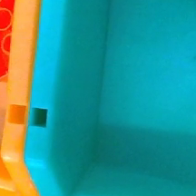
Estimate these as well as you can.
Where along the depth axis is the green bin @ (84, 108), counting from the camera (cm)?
Depth: 16.8 centimetres.

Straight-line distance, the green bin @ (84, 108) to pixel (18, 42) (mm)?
Just about 50 millimetres.

